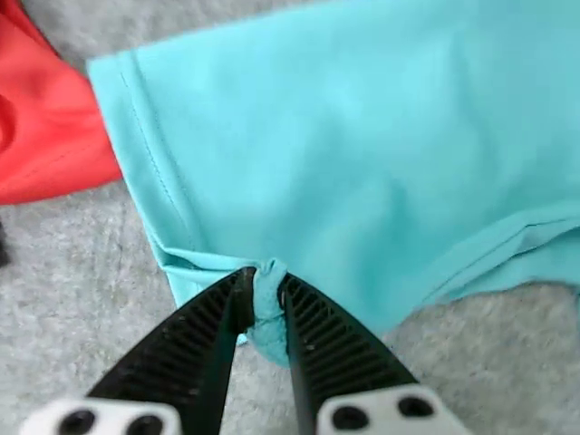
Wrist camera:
The camera is separated from the crumpled red shirt at pixel <45, 119> by 16.4 cm.
The camera is separated from the spot at <72, 420> by 7.1 cm.
The camera is separated from the spot at <82, 389> by 20.0 cm.
